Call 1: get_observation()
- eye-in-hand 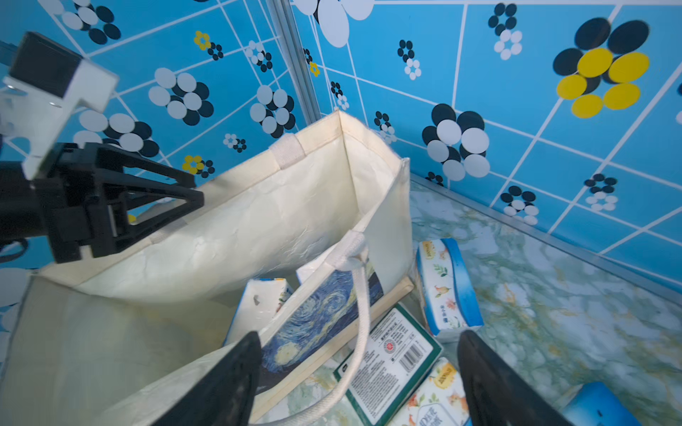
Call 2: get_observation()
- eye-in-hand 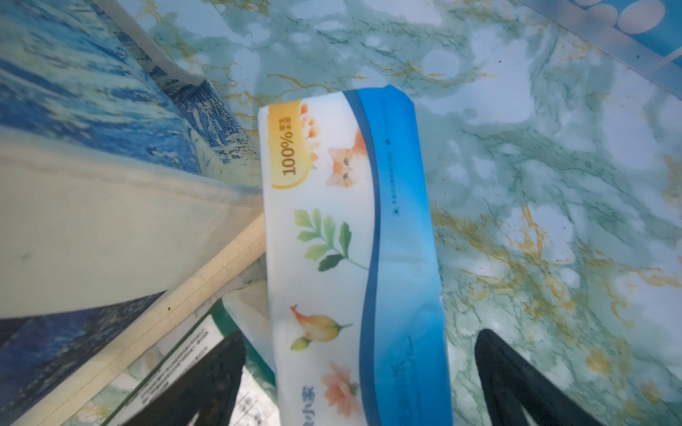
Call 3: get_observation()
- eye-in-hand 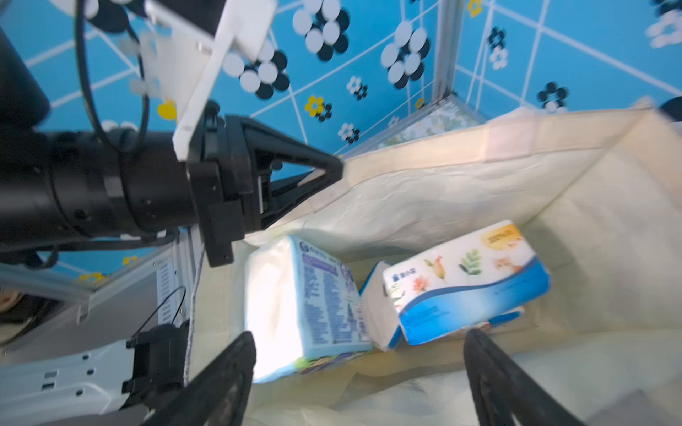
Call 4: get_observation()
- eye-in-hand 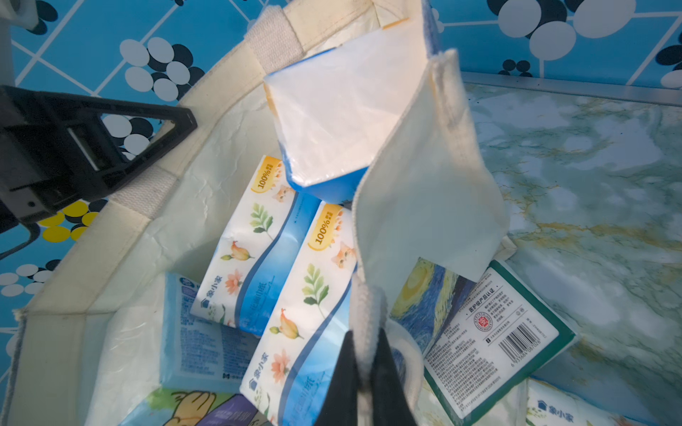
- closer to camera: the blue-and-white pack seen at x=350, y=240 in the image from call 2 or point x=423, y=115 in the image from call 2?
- The blue-and-white pack seen at x=350, y=240 in the image from call 2
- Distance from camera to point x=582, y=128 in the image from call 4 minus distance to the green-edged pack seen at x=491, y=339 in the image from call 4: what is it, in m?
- 0.083 m
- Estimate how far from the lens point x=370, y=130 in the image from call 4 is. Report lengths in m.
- 0.111 m
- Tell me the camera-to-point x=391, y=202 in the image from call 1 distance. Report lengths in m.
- 0.242 m
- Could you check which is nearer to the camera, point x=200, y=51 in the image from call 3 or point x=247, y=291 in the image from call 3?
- Point x=200, y=51 in the image from call 3
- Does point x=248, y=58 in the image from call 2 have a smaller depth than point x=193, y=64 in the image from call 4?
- Yes
